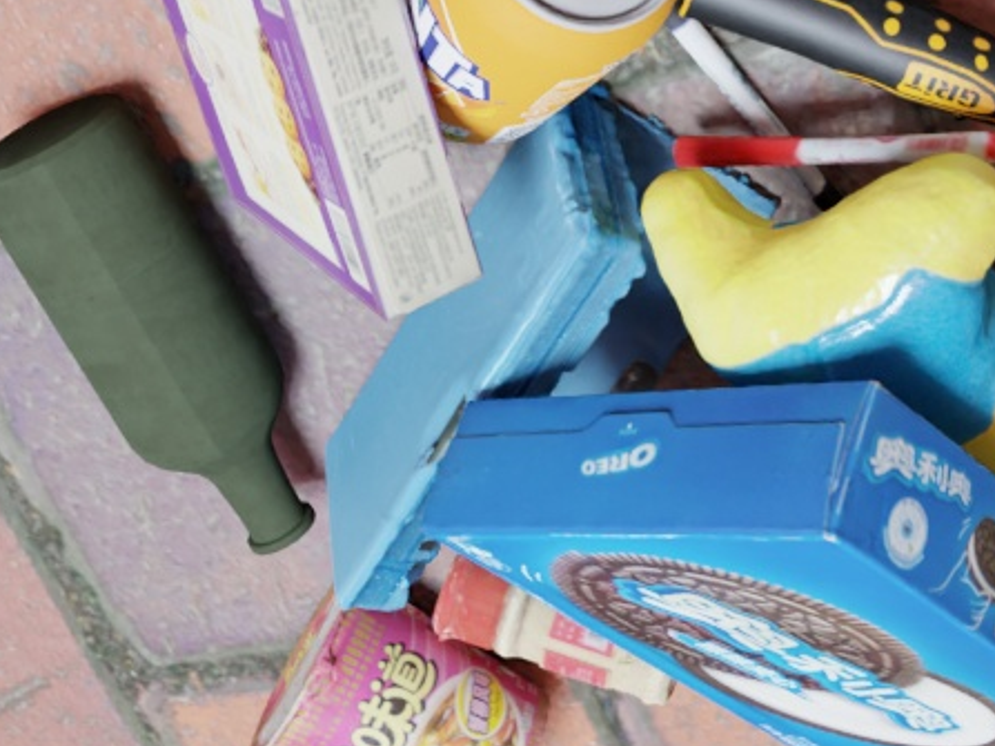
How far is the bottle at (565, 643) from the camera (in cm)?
89.2
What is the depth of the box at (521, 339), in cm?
81.9
